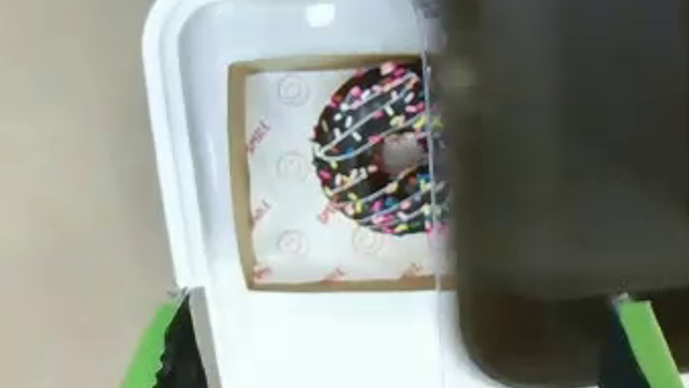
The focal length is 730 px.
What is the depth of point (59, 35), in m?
0.40
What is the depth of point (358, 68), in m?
0.39
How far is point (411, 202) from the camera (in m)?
0.39
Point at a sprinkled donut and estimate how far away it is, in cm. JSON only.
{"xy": [372, 114], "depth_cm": 37.4}
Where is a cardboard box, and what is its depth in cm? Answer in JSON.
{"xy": [309, 63], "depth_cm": 39.9}
